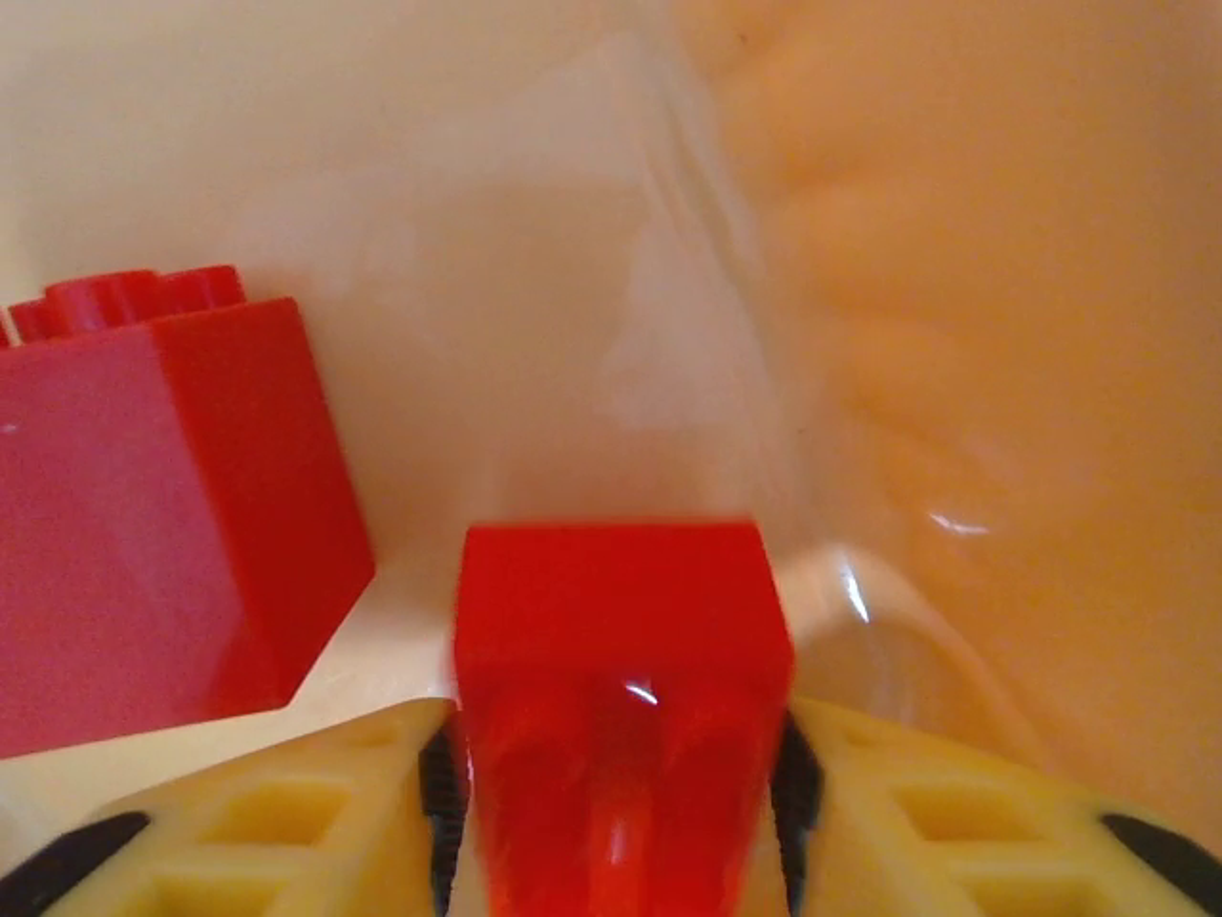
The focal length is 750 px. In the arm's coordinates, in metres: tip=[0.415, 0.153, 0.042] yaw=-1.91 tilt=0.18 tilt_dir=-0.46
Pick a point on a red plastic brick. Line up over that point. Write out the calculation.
Red plastic brick: at (621, 629)
Spot straight below the gripper: (621, 733)
Error right in the image ≈ -0.001 m
Error up in the image ≈ 0.020 m
Image right, in the arm's axes = (cos(yaw), sin(yaw)) = (cos(-1.91), sin(-1.91)) = (-0.333, -0.943)
Image up, in the arm's axes = (-sin(yaw), cos(yaw)) = (0.943, -0.333)
Move = error right × image right + error up × image up = -0.001 × (-0.333, -0.943) + 0.020 × (0.943, -0.333) = (0.019, -0.006) m
New position = tip + move = (0.415, 0.153) + (0.019, -0.006) = (0.434, 0.147) m
Distance to move = √(0.019² + (-0.006)²) = 0.01992 m
Lined up before moving (within 0.02 m)? 0.01992 < 0.02, so yes
